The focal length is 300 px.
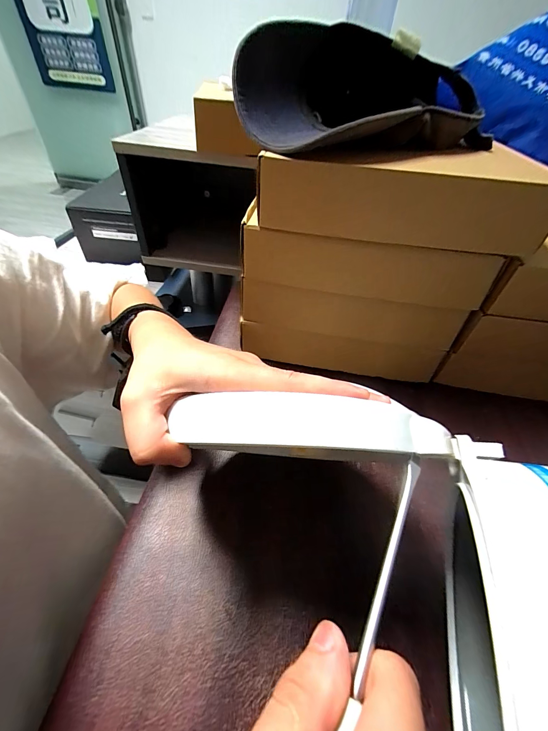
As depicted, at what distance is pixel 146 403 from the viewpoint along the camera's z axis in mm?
163

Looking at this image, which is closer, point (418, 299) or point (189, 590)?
point (189, 590)

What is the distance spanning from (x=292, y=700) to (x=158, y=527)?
226 millimetres

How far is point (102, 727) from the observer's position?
0.649 feet

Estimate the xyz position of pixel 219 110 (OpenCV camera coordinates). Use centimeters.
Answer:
(-7.5, -34.8, 41.0)

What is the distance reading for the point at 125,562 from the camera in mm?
260

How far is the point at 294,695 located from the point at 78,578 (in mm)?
238

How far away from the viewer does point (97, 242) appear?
2.300 ft

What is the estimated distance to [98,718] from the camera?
20.0cm

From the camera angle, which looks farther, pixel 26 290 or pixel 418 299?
pixel 418 299

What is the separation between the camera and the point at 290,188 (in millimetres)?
295

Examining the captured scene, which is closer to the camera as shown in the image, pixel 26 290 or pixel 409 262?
pixel 26 290

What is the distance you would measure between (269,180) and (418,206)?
143mm

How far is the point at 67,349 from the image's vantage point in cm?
27.2

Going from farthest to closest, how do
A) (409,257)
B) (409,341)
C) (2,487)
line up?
(409,341) > (409,257) > (2,487)

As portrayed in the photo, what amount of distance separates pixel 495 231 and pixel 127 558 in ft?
1.465

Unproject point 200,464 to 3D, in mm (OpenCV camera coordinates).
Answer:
(-79, 108, 326)

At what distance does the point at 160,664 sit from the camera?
21.9 centimetres

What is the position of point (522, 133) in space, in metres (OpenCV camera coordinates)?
(0.325, -0.302, 0.392)

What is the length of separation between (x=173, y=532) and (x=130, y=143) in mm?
545

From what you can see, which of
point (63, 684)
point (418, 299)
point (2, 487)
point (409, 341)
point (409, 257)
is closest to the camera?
point (2, 487)

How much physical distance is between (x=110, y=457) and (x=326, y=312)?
37.1cm

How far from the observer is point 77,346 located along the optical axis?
0.914 ft
